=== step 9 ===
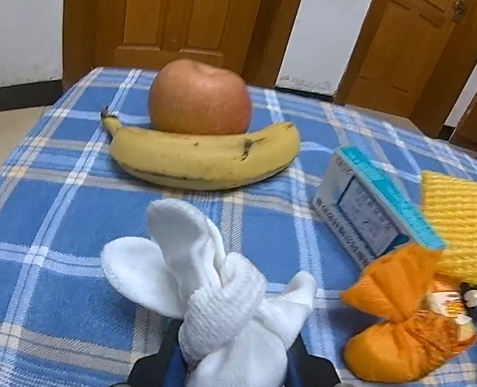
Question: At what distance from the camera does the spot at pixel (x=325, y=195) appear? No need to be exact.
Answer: Looks like 21 cm.

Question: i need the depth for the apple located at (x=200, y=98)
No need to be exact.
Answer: Estimated at 21 cm.

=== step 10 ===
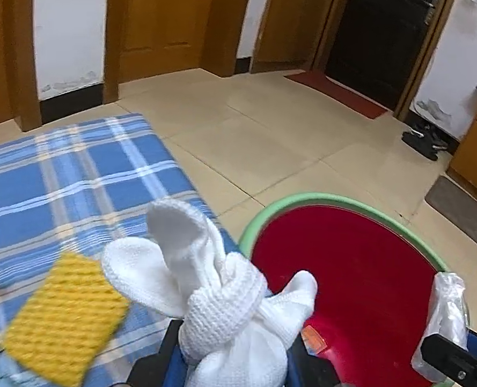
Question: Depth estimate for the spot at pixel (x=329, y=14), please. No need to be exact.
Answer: That's 246 cm.

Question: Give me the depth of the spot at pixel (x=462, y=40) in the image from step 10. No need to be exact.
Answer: I'd estimate 180 cm.

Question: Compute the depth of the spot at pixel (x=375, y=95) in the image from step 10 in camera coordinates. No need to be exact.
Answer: Looks like 258 cm.

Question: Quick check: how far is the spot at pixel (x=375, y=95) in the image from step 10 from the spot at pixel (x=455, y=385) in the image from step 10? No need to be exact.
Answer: About 239 cm.

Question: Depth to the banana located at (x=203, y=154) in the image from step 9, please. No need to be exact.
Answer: Looks like 20 cm.

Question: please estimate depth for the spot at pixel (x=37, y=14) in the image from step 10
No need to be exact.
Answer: It's roughly 106 cm from the lens.

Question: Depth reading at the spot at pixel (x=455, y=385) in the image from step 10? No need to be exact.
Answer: It's roughly 72 cm from the lens.

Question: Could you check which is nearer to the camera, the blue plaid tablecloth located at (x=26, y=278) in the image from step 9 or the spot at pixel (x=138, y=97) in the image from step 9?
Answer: The closer one is the blue plaid tablecloth located at (x=26, y=278) in the image from step 9.

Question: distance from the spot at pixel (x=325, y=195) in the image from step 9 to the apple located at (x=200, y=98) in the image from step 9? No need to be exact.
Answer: Approximately 10 cm.

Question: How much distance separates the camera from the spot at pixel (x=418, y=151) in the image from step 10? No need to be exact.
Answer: Maybe 198 cm.

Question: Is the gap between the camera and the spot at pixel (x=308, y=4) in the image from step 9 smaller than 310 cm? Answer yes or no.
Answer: Yes

